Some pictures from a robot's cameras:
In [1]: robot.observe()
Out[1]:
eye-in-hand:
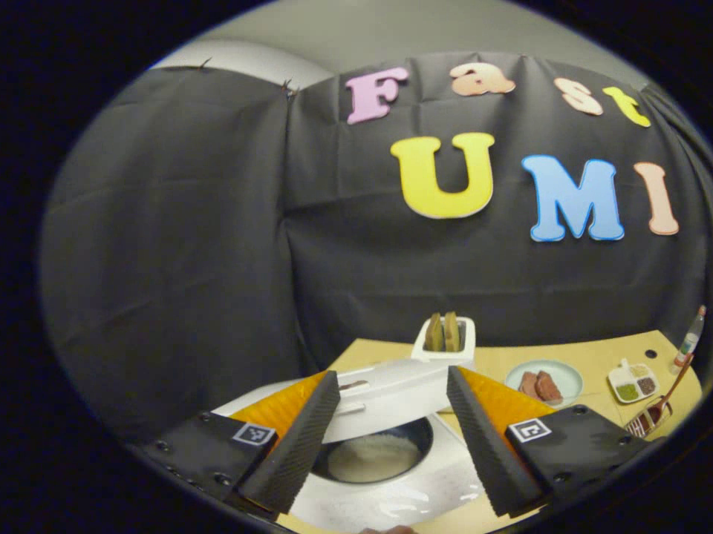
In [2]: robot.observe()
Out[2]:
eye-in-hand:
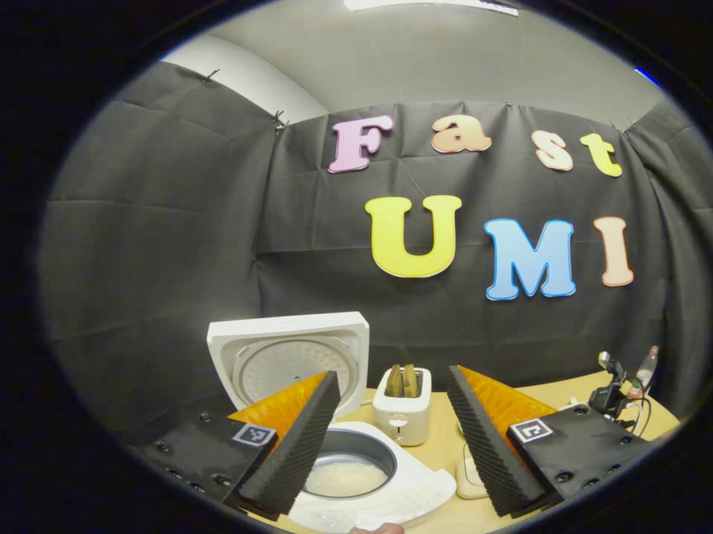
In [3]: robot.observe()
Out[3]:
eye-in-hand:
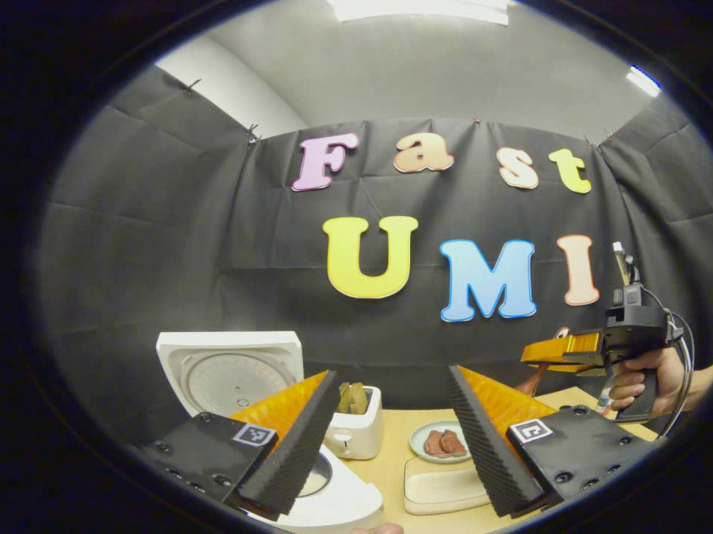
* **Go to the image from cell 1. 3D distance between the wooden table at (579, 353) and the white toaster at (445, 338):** 54 cm.
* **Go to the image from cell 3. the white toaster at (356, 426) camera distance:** 44 cm.
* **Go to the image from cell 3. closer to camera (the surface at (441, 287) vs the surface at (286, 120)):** The surface at (441, 287).
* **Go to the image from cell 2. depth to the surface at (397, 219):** 89 cm.
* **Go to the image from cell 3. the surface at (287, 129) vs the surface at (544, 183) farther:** The surface at (287, 129).
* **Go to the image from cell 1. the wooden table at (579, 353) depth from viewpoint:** 47 cm.
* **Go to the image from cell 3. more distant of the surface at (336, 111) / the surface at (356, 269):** The surface at (336, 111).
